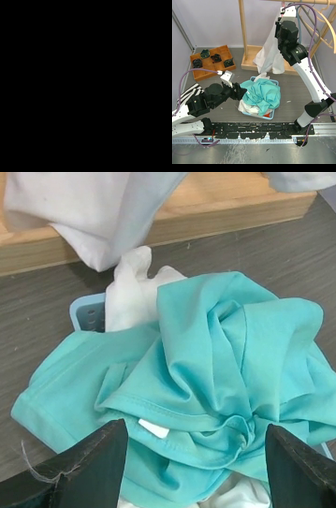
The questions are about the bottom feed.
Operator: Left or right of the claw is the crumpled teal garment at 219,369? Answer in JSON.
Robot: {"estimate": "right"}
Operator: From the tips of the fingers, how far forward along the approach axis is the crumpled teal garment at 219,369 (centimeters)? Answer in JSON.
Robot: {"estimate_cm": 10.8}
